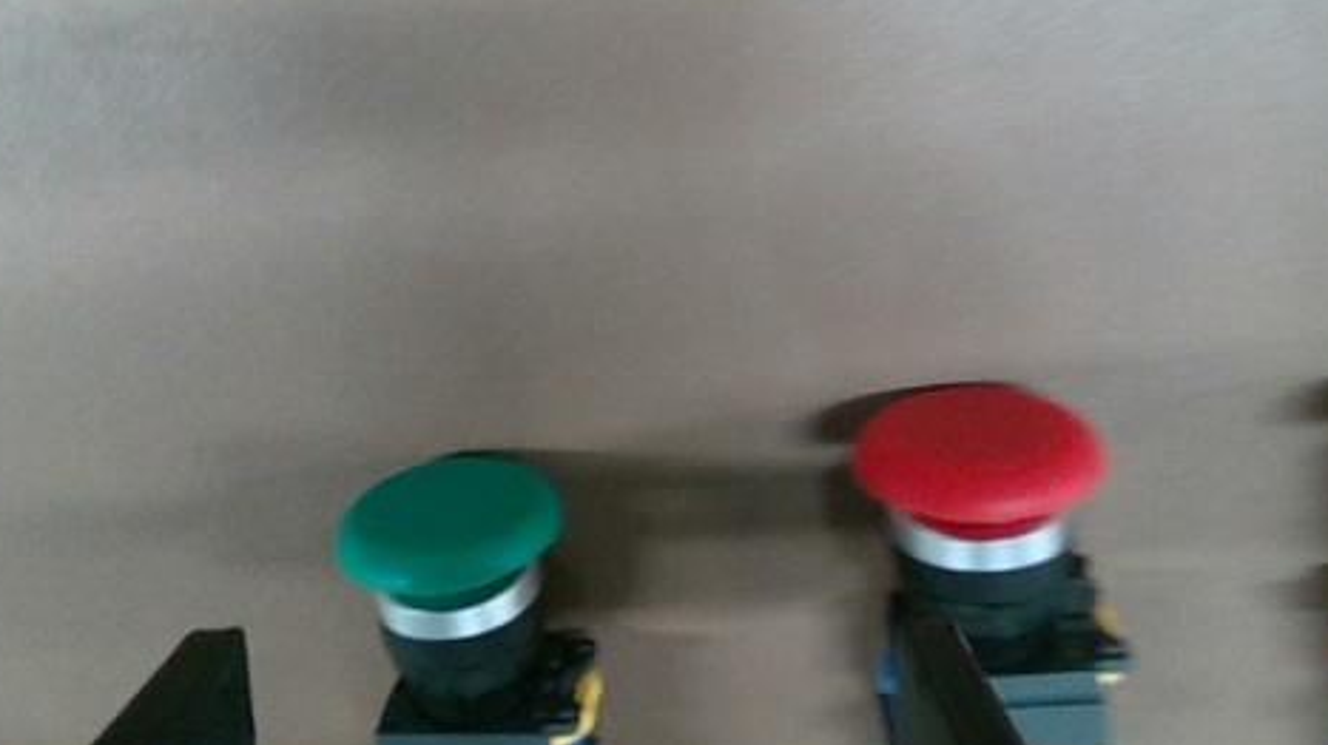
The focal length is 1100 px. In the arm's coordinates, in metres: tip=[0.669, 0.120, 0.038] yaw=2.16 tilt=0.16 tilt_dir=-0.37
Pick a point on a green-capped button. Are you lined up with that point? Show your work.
Green-capped button: at (453, 530)
Going straight down, the gripper lands at: (616, 517)
Error right in the image ≈ -0.024 m
Error up in the image ≈ 0.007 m
Image right, in the arm's axes = (cos(yaw), sin(yaw)) = (cos(2.16), sin(2.16)) = (-0.556, 0.831)
Image up, in the arm's axes = (-sin(yaw), cos(yaw)) = (-0.831, -0.556)
Move = error right * image right + error up * image up = -0.024 * (-0.556, 0.831) + 0.007 * (-0.831, -0.556) = (0.008, -0.024) m
New position = tip + move = (0.669, 0.120) + (0.008, -0.024) = (0.677, 0.096) m
Distance to move = sqrt(0.008^2 + (-0.024)^2) = 0.025 m
Lined up (within 0.02 m)? 0.025 >= 0.02, so no
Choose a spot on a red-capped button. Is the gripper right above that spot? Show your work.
Red-capped button: at (976, 462)
Going straight down, the gripper lands at: (616, 517)
Error right in the image ≈ 0.060 m
Error up in the image ≈ 0.022 m
Image right, in the arm's axes = (cos(yaw), sin(yaw)) = (cos(2.16), sin(2.16)) = (-0.556, 0.831)
Image up, in the arm's axes = (-sin(yaw), cos(yaw)) = (-0.831, -0.556)
Move = error right * image right + error up * image up = 0.060 * (-0.556, 0.831) + 0.022 * (-0.831, -0.556) = (-0.052, 0.038) m
New position = tip + move = (0.669, 0.120) + (-0.052, 0.038) = (0.617, 0.158) m
Distance to move = sqrt((-0.052)^2 + 0.038^2) = 0.064 m
Lined up (within 0.02 m)? 0.064 >= 0.02, so no
